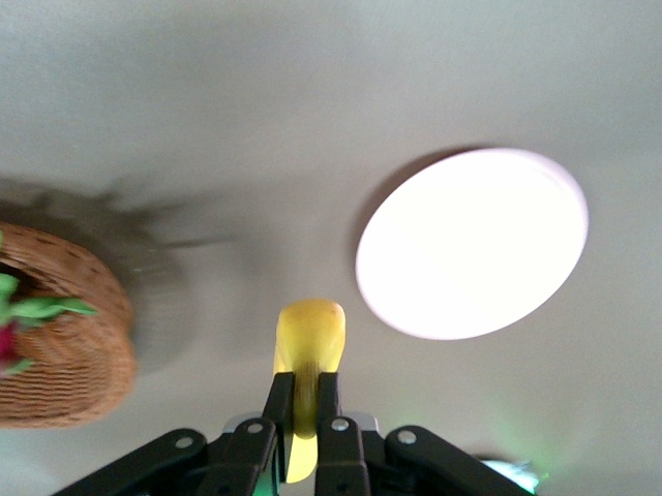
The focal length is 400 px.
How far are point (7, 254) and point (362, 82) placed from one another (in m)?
0.281

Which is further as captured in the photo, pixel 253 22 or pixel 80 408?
pixel 80 408

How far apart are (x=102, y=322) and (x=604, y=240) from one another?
44.8 cm

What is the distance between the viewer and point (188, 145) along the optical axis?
0.311 metres

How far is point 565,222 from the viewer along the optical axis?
0.342m

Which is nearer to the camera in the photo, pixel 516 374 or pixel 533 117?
pixel 533 117

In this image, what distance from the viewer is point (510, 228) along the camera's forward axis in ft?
1.156

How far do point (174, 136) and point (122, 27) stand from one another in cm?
7.7

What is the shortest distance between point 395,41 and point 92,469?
0.669m

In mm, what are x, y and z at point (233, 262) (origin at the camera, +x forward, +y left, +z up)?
(375, 94, -12)

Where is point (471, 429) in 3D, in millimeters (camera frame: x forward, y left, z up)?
(539, -187, -244)

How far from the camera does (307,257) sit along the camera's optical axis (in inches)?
14.69

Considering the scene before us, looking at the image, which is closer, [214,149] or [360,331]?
[214,149]

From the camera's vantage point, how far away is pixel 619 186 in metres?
0.341

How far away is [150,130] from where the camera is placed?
304 millimetres

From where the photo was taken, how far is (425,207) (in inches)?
13.25

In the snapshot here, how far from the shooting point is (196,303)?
15.75 inches

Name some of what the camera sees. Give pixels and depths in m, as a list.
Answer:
- banana (308, 346): 0.168 m
- pink plate (473, 243): 0.360 m
